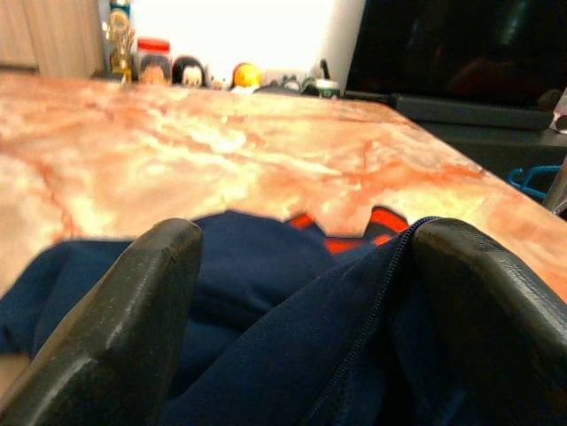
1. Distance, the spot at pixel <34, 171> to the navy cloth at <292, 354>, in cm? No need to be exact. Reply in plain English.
Straight-line distance, the spot at pixel <34, 171> to the navy cloth at <292, 354>: 34 cm.
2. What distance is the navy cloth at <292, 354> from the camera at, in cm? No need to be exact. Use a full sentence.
The camera is separated from the navy cloth at <292, 354> by 10 cm.
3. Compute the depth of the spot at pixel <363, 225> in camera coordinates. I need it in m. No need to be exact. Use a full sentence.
Relative to the camera, the spot at pixel <363, 225> sits at a depth of 0.36 m.
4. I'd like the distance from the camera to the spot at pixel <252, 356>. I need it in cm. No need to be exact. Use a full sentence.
The camera sees the spot at pixel <252, 356> at a depth of 10 cm.
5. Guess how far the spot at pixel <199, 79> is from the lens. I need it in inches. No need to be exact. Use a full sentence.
Measured from the camera, the spot at pixel <199, 79> is 46 in away.
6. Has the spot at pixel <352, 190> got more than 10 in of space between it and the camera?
yes
